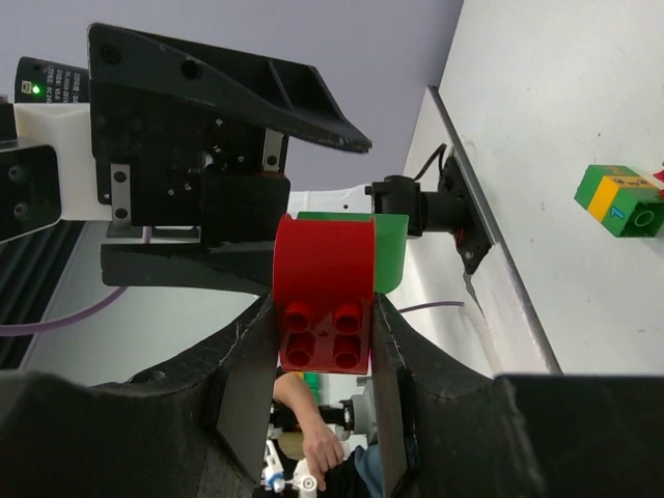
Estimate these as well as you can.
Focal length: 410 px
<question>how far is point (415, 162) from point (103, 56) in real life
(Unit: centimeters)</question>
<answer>74.2</answer>
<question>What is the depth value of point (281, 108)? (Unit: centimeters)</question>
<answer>16.5</answer>
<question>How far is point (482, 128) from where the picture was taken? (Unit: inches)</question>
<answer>22.5</answer>
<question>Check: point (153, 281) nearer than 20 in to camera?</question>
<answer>yes</answer>
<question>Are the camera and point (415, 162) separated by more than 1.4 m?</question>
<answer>no</answer>
